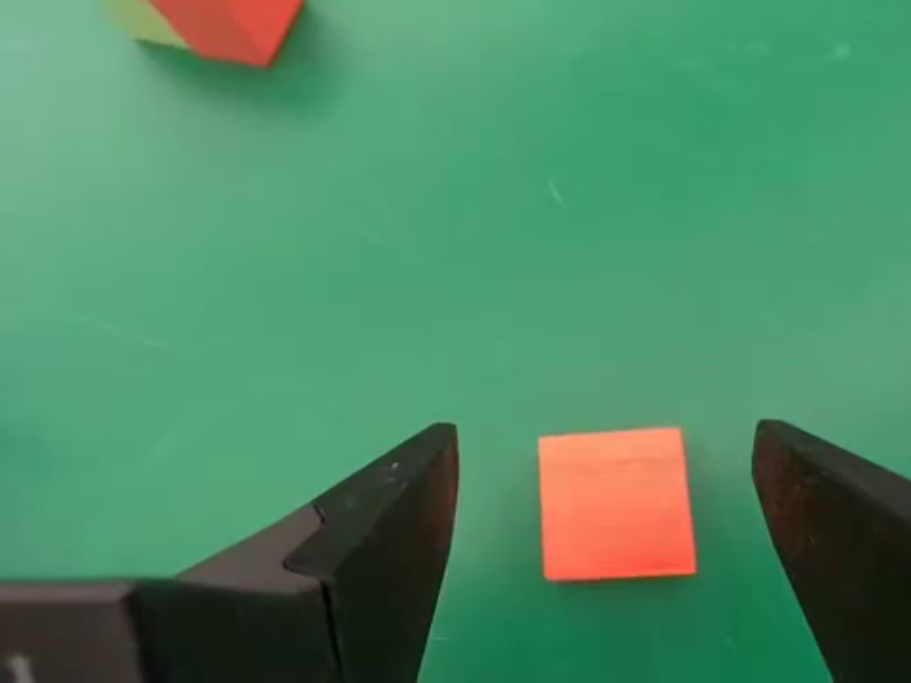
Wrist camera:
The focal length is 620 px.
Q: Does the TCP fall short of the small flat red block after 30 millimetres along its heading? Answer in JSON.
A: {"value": false}
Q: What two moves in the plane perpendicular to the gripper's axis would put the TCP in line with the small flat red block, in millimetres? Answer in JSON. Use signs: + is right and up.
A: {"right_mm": 5, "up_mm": -18}
